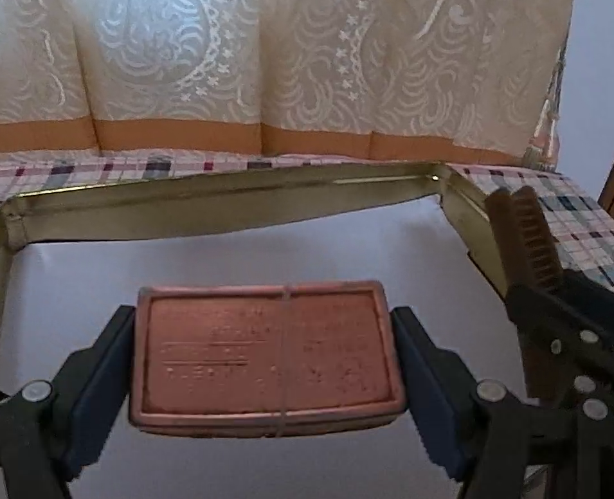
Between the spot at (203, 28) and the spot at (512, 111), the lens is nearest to the spot at (203, 28).
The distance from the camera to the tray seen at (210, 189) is 23.4 centimetres.
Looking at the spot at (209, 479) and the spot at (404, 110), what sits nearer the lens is the spot at (209, 479).
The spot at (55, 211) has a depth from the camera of 19.3 centimetres.
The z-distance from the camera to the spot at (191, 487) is 12.9 centimetres.
